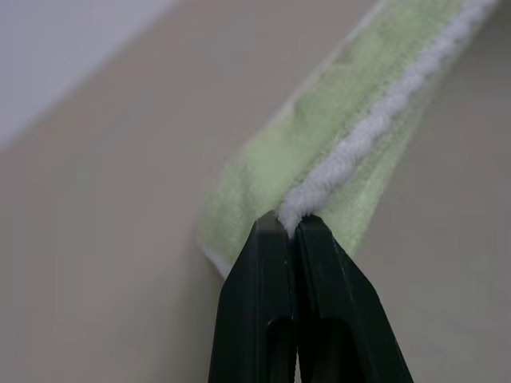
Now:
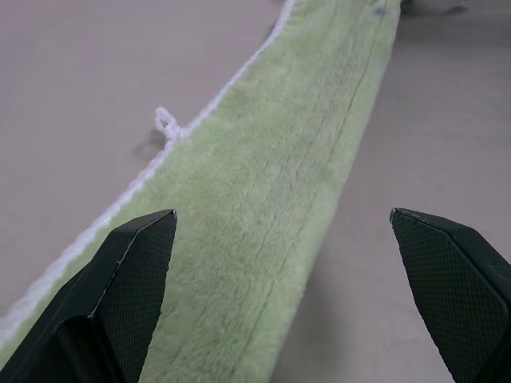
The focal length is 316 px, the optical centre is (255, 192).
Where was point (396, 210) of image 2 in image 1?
on the gripper
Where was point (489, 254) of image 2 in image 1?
on the gripper
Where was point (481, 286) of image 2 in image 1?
on the gripper
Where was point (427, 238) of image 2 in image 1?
on the gripper
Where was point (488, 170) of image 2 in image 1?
out of view
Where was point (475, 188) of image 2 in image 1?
out of view
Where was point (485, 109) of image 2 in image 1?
out of view
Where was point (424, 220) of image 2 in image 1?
on the gripper
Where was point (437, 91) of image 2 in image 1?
out of view
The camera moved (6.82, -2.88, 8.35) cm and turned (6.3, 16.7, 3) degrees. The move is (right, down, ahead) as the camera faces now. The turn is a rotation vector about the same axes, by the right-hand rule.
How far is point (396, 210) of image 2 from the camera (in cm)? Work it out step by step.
In image 1: it moves with the camera, so can't triangulate
Depth ~ 10.0 cm
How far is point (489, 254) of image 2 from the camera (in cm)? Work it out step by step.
In image 1: it moves with the camera, so can't triangulate
Depth ~ 6.8 cm
